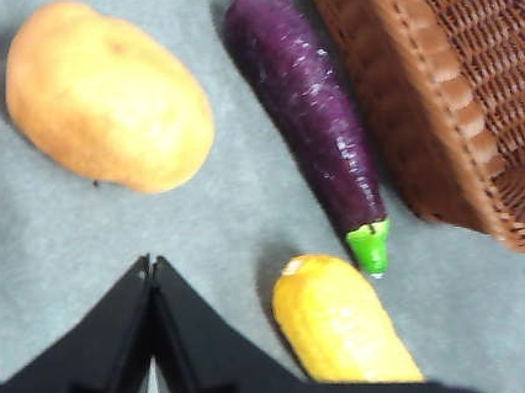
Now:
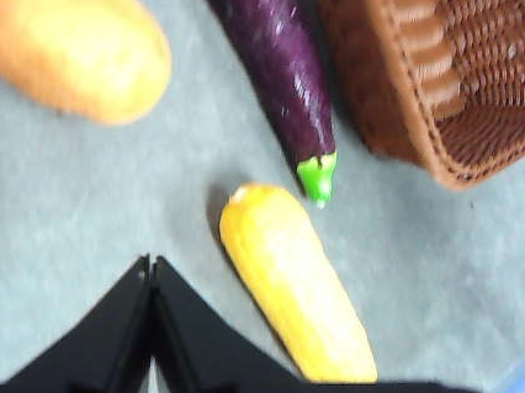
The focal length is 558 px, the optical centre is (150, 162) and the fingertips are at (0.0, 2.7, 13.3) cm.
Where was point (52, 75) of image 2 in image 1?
[94, 139]
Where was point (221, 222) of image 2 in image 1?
[274, 298]
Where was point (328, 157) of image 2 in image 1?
[380, 221]
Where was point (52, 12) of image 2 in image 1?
[94, 71]
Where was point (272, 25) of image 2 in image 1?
[309, 85]
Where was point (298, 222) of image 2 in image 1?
[363, 295]
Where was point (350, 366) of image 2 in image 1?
out of view
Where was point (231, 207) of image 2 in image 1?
[284, 281]
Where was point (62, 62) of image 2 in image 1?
[105, 123]
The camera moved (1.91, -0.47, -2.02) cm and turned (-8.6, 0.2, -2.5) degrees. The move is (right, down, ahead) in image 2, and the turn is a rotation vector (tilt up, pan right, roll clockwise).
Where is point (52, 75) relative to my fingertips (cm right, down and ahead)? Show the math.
Same point in image 1: (94, 139)
Lens distortion: small
Corrected for the turn = (94, 139) rotated by (8.6, -0.2, 2.5) degrees = (94, 51)
Disparity in x = 94 − 52 = 42 px
Pixels from centre = 94 − 150 = -56 px
Depth = (focal length × move right − pixels from centre × move ahead) ÷ disparity = (558 × 1.91 − (-56) × (-2.02)) ÷ 42 = (1065.78 − 113.12) ÷ 42 = 952.66 ÷ 42 = 22.7 cm
Right of the camera = (x − centre x) × depth ÷ focal length = (52 − 150) × 22.7 ÷ 558 = -4.0 cm
Down from the camera = (y − centre y) × depth ÷ focal length = (75 − 162) × 22.7 ÷ 558 = -3.5 cm
From the fingertips = (right, down, depth) − fingertips = (-4.0, -3.5, 22.7) − (0.0, 2.7, 13.3) = (-4.0, -6.2, 9.4) cm
Is that point where the fingertips would close? no
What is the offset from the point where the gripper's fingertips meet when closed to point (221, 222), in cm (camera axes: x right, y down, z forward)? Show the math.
Same point in image 1: (274, 298)
Lens distortion: small
Corrected for the turn = (274, 298) rotated by (8.6, -0.2, 2.5) degrees = (265, 217)
Disparity in x = 265 − 221 = 44 px
Pixels from centre = 265 − 150 = 115 px
Depth = (focal length × move right − pixels from centre × move ahead) ÷ disparity = (558 × 1.91 − 115 × (-2.02)) ÷ 44 = (1065.78 − (-232.3)) ÷ 44 = 1298.08 ÷ 44 = 29.5 cm
Right of the camera = (x − centre x) × depth ÷ focal length = (221 − 150) × 29.5 ÷ 558 = 3.8 cm
Down from the camera = (y − centre y) × depth ÷ focal length = (222 − 162) × 29.5 ÷ 558 = 3.2 cm
From the fingertips = (right, down, depth) − fingertips = (3.8, 3.2, 29.5) − (0.0, 2.7, 13.3) = (3.8, 0.5, 16.2) cm
Is that point where the fingertips would close? no
